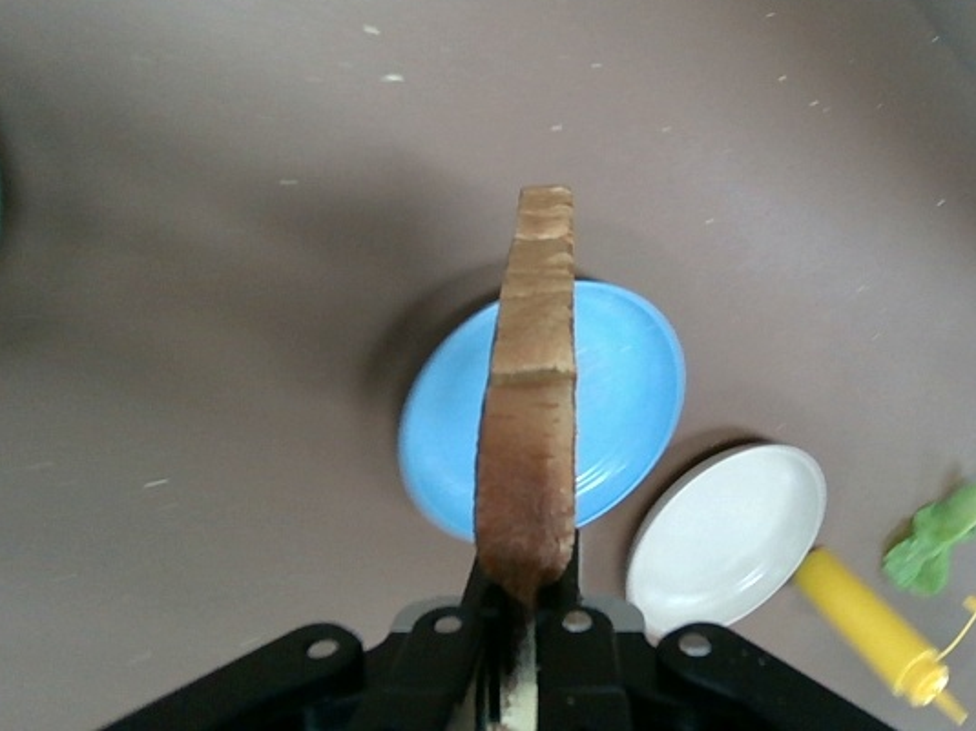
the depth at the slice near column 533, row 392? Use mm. 132
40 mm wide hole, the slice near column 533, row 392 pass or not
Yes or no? Yes
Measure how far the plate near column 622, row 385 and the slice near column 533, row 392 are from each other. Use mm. 376
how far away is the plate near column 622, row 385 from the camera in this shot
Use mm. 503
